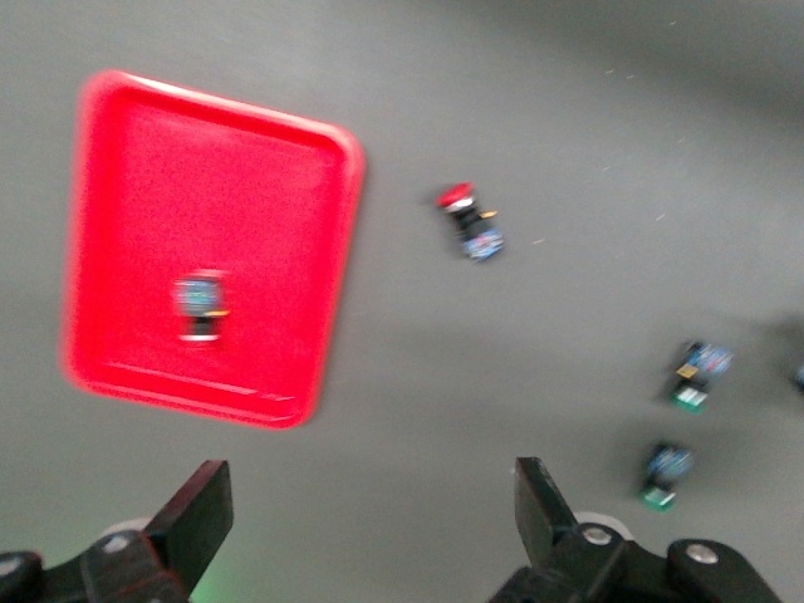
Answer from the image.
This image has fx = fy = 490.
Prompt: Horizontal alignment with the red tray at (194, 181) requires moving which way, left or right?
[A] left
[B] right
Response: [A]

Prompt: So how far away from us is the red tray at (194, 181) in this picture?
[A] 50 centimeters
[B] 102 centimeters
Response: [A]

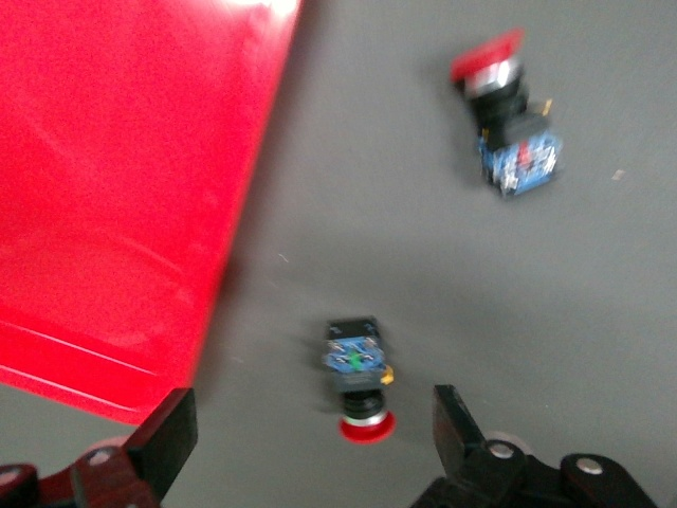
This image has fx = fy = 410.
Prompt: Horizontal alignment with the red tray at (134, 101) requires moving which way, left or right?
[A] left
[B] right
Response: [A]

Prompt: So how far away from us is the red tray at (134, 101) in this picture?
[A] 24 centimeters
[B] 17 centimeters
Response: [A]

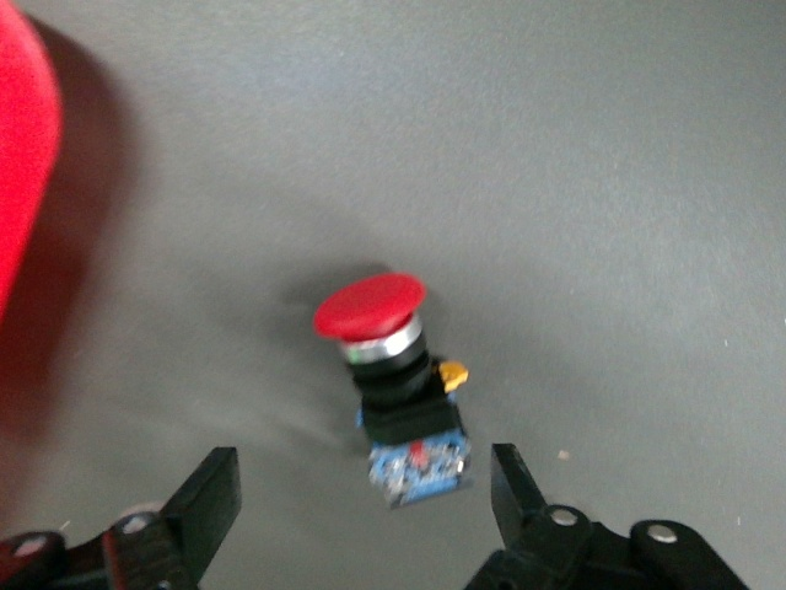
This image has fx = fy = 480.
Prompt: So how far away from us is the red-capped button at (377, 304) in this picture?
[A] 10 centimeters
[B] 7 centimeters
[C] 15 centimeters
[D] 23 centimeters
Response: [C]

